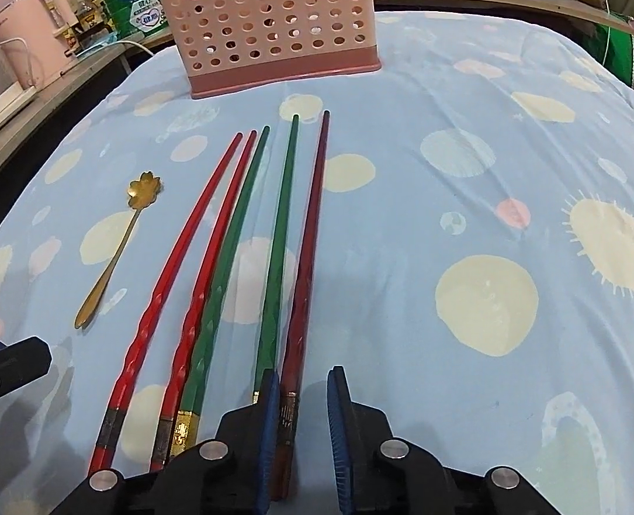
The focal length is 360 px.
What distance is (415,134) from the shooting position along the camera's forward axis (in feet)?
0.715

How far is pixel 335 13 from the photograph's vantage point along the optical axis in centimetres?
26.3

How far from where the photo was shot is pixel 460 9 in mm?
537

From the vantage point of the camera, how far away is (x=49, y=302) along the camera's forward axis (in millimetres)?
183

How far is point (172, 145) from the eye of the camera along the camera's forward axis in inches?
10.44

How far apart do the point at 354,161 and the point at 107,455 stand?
0.200 metres

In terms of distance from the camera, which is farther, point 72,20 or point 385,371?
point 72,20

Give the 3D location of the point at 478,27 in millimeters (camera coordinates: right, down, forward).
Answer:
(219, -316, 383)

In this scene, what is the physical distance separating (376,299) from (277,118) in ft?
0.561

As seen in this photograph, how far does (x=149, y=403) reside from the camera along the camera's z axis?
0.438ft

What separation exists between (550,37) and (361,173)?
44.7 centimetres

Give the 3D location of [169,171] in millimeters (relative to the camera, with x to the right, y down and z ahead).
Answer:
(-105, -63, 241)

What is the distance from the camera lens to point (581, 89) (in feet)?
0.824

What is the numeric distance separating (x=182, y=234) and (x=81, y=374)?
0.311 feet

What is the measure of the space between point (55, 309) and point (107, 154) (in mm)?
170

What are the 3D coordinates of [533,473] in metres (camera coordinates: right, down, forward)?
(0.077, 0.073, 0.093)

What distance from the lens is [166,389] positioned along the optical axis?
0.135 m

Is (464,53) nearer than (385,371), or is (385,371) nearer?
(385,371)

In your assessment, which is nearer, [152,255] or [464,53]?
[152,255]

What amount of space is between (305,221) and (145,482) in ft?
0.467

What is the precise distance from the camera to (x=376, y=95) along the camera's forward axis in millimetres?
257

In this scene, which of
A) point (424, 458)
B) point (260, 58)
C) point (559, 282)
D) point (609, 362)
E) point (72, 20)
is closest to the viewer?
point (424, 458)

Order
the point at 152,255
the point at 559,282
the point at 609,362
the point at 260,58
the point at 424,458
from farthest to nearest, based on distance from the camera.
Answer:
the point at 260,58
the point at 152,255
the point at 559,282
the point at 609,362
the point at 424,458
